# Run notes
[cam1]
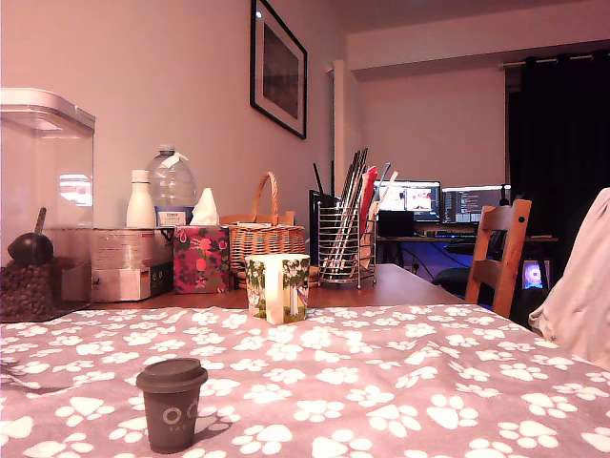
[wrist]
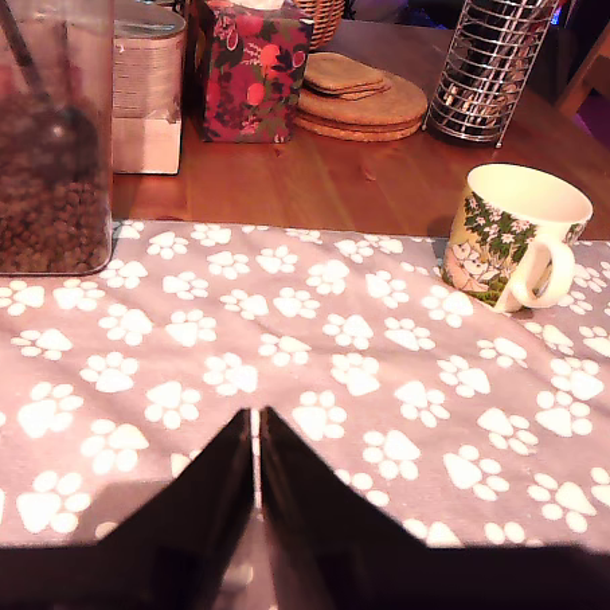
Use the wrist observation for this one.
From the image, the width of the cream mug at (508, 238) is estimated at 82 mm.
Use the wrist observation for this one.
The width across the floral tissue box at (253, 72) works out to 106 mm.
